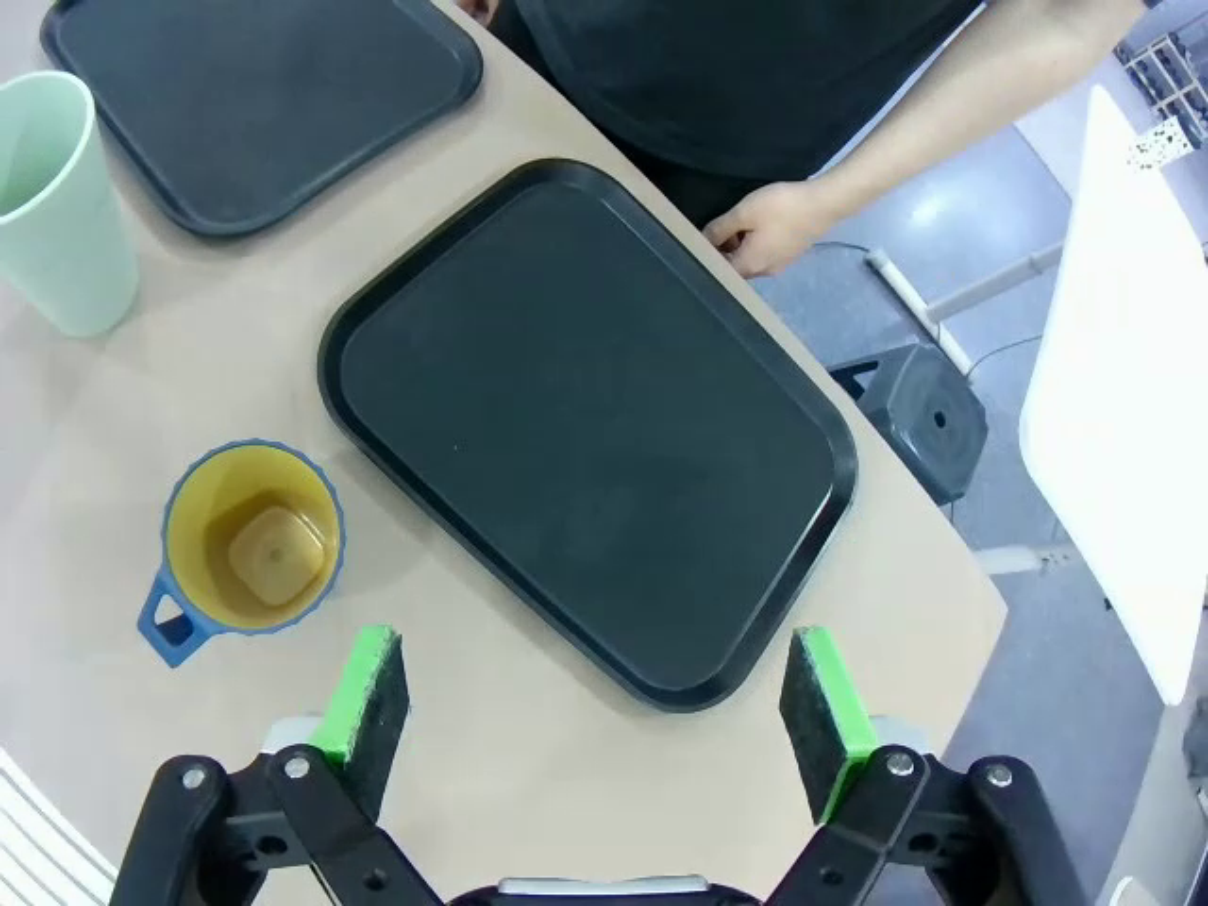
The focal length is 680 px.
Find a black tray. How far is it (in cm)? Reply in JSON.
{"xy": [548, 372], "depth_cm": 43.4}
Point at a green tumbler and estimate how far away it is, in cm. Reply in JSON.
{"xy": [65, 244], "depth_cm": 23.3}
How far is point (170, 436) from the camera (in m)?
0.340
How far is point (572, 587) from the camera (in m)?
0.412
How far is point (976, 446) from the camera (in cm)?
127.4
